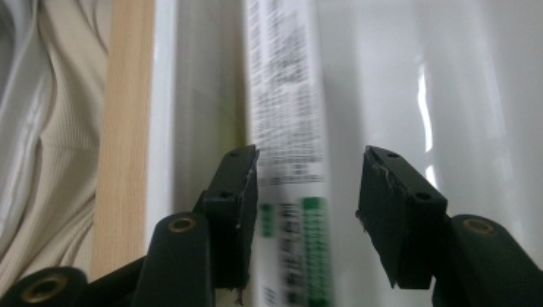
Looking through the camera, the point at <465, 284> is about 5.8 cm away.
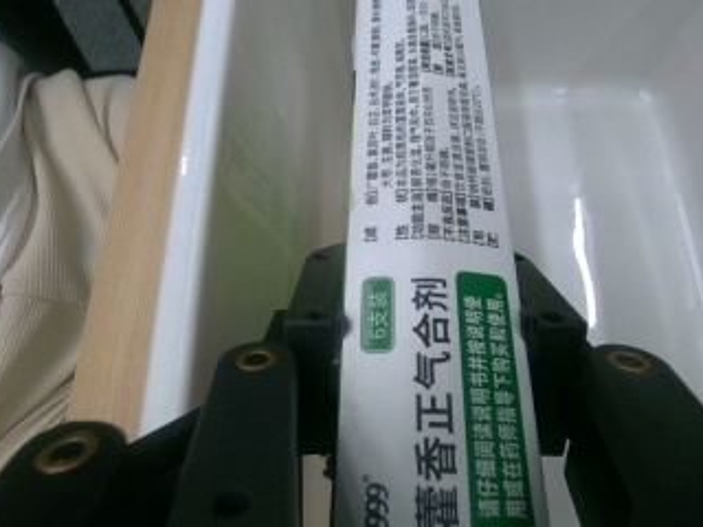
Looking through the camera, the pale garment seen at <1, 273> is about 25.6 cm away.
